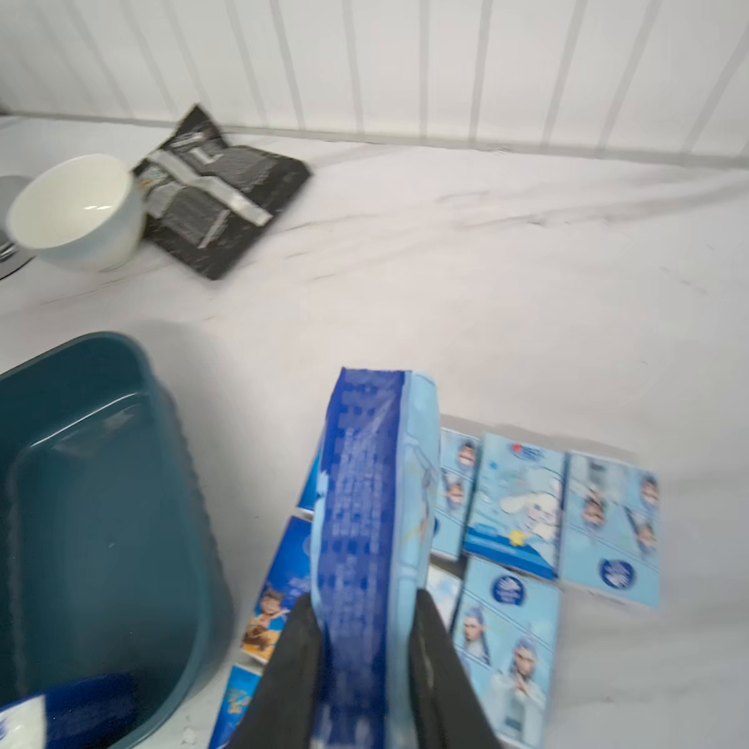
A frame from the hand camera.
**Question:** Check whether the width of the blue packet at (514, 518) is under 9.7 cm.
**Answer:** yes

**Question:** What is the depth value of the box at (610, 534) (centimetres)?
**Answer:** roughly 24.0 cm

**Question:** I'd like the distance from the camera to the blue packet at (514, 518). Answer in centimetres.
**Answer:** roughly 24.9 cm

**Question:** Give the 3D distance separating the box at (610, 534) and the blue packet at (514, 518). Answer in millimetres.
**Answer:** roughly 53 mm

